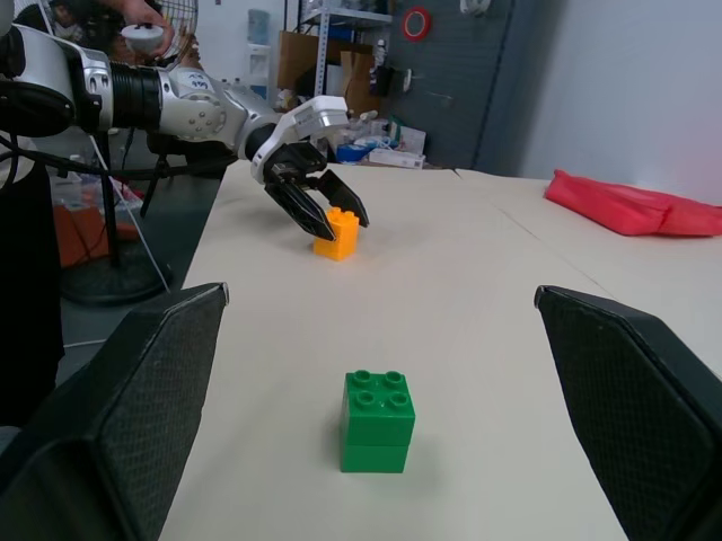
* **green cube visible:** Yes
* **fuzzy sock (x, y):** Not found
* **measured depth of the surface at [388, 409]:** 198 millimetres
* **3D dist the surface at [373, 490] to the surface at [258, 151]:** 324 millimetres
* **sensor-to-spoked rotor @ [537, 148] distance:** Spoked rotor not found
